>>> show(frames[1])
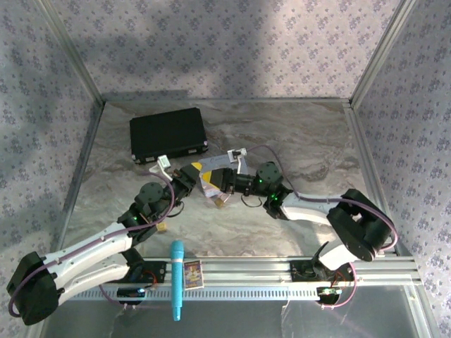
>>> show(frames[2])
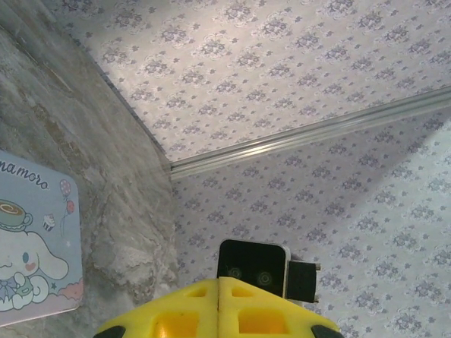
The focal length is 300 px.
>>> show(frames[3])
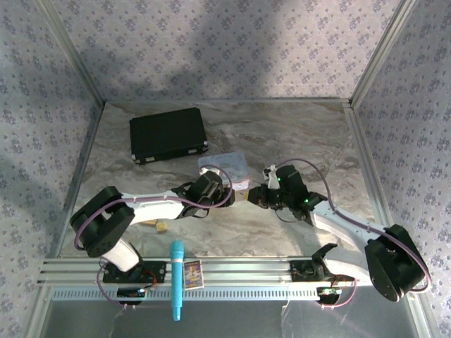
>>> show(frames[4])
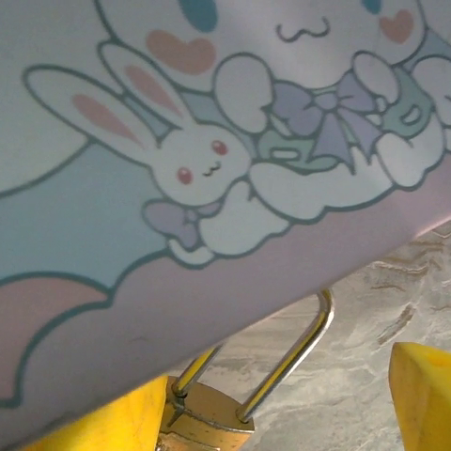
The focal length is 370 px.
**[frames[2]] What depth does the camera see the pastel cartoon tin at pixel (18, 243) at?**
8.9 inches.

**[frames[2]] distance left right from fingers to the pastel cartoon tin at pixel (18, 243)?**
Left by 6.0 inches.

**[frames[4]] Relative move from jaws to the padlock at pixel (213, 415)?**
Left by 0.7 inches / down by 0.7 inches / back by 0.1 inches.

